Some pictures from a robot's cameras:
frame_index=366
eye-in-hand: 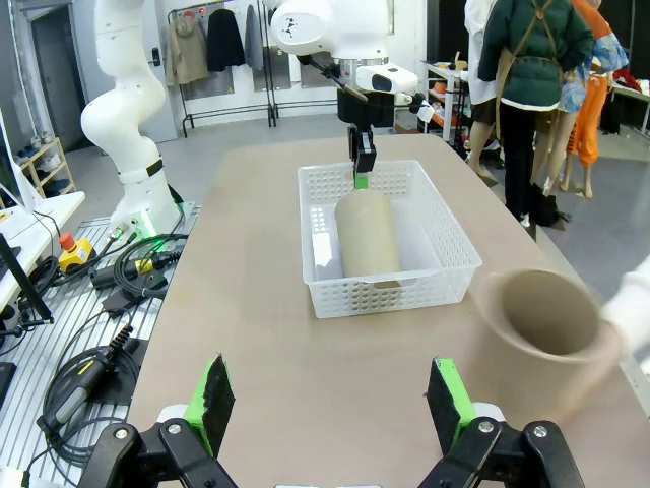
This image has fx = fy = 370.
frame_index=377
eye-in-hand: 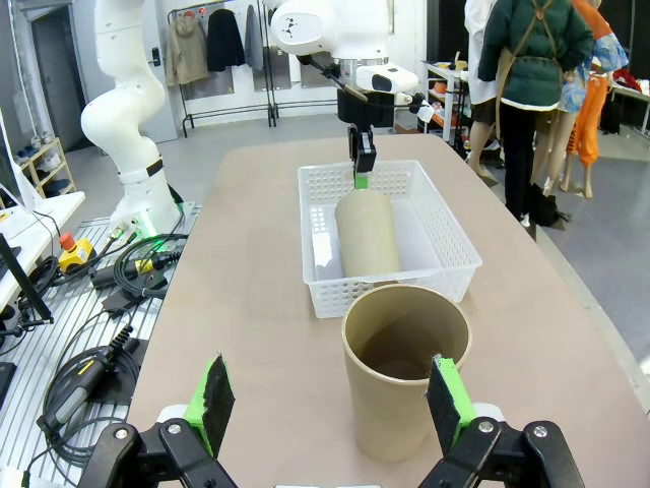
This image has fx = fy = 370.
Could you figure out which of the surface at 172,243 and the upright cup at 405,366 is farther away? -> For the surface at 172,243 versus the upright cup at 405,366, the deeper object is the surface at 172,243.
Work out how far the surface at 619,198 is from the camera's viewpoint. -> The distance between the lens and the surface at 619,198 is 230.6 cm.
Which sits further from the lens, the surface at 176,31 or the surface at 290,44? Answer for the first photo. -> Of the surface at 290,44 and the surface at 176,31, the camera is farther from the surface at 176,31.
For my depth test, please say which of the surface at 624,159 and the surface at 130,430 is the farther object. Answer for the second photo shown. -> As for the surface at 624,159 and the surface at 130,430, the farther away is the surface at 624,159.
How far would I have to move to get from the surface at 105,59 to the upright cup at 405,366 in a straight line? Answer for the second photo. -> The distance from the surface at 105,59 to the upright cup at 405,366 is 79.4 cm.
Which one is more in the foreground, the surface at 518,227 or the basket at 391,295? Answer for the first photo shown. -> Checking the surface at 518,227 against the basket at 391,295, the one with less depth is the basket at 391,295.
